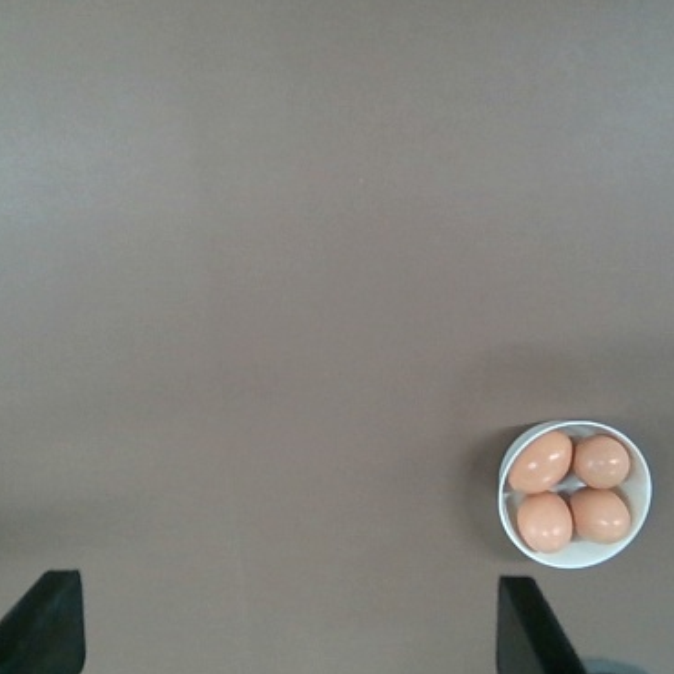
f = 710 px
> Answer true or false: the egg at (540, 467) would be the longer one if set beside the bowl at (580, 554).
false
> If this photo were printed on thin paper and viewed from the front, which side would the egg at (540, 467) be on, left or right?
right
